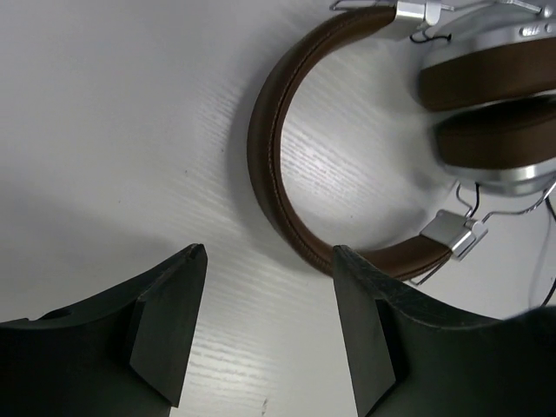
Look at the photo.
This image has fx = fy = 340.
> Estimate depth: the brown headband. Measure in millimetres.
200
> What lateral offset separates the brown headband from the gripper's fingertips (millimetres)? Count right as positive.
83
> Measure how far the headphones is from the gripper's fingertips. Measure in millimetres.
145
